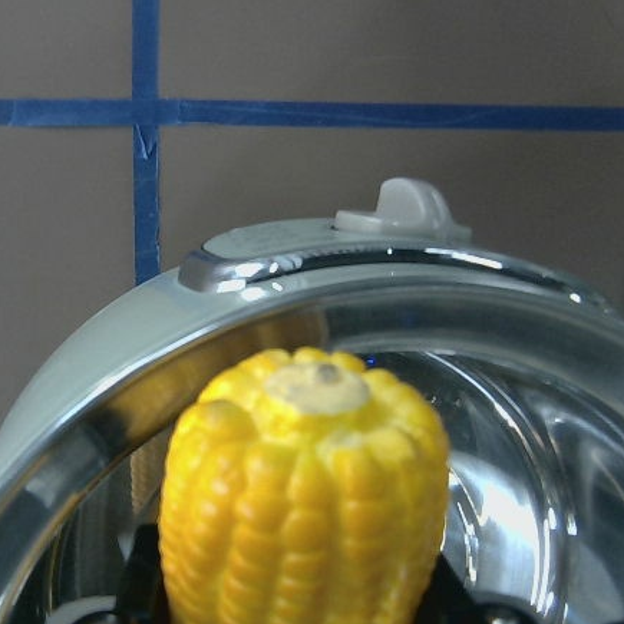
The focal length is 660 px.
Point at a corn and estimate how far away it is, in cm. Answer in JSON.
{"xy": [304, 497], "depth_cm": 11.1}
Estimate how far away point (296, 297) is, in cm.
13.9
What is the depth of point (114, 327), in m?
0.173
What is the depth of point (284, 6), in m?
0.260
